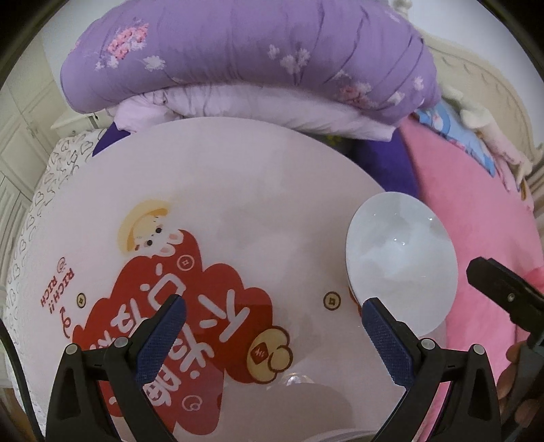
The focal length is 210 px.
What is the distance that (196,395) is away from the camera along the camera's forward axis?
0.149 m

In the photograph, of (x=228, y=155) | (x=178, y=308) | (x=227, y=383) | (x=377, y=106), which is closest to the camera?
(x=178, y=308)

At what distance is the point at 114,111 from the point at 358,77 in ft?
2.356

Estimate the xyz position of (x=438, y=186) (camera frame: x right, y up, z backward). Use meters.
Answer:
(0.453, 0.130, -0.438)

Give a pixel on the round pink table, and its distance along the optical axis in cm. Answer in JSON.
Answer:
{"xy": [237, 211], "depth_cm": 22.8}

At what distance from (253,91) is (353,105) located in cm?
25.0

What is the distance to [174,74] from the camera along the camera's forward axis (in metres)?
0.361

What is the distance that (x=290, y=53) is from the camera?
0.307 metres

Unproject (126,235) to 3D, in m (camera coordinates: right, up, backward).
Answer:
(-0.163, -0.001, -0.208)

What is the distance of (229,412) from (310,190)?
25.0 cm

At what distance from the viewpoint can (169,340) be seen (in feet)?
0.270

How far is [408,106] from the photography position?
13.95 inches

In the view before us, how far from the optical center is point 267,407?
0.148 metres

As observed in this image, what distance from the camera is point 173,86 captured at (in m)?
0.424

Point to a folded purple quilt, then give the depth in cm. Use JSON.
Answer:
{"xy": [245, 51], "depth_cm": 30.9}

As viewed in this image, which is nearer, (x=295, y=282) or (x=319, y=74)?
(x=295, y=282)

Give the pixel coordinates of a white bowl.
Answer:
(401, 268)

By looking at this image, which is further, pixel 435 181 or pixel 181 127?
pixel 435 181

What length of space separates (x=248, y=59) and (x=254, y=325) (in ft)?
1.524

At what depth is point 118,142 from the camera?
26.5 centimetres
